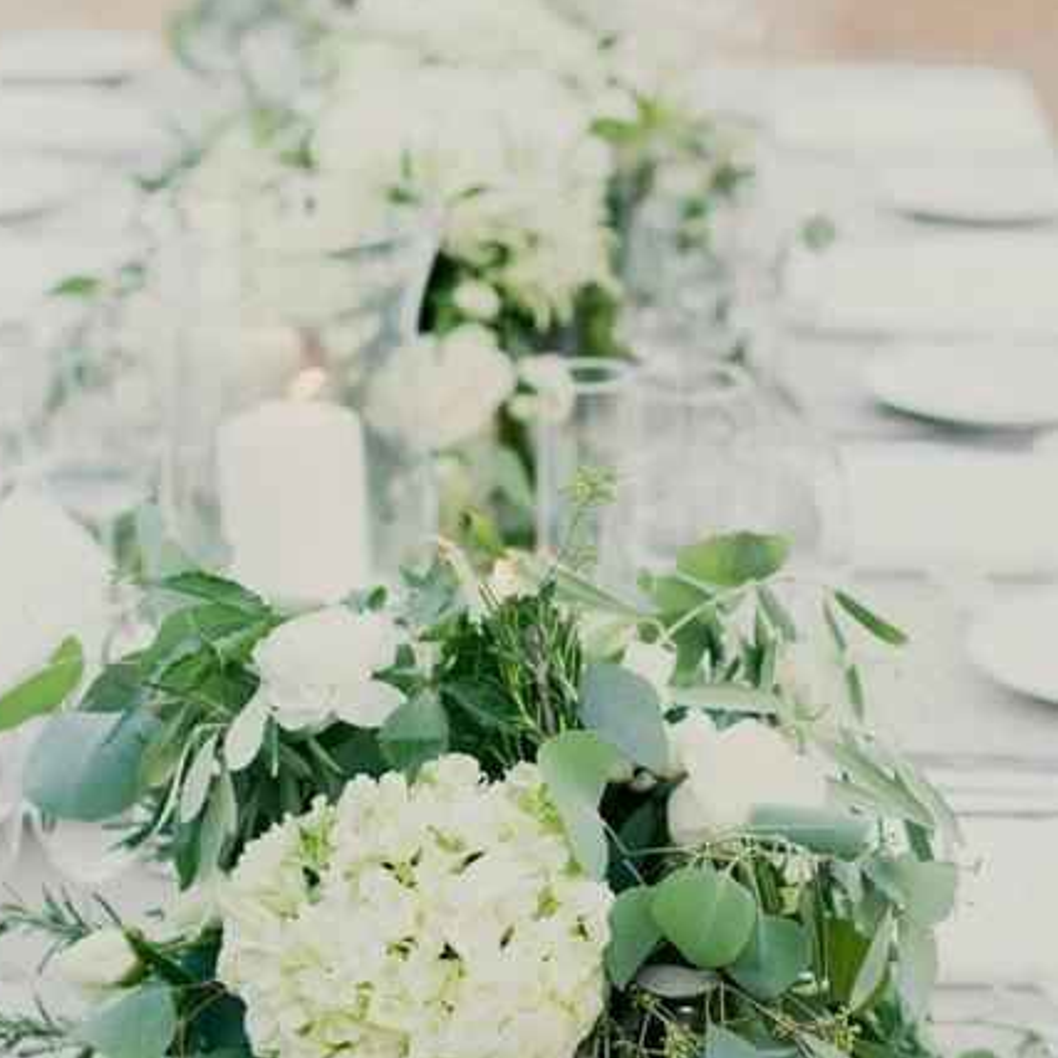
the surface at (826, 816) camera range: 197.8 centimeters
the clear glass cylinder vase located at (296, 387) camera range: 262.9 centimeters
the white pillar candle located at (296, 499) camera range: 261.6 centimeters
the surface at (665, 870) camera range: 200.2 centimeters
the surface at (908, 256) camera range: 345.8 centimeters
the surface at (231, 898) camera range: 197.0 centimeters
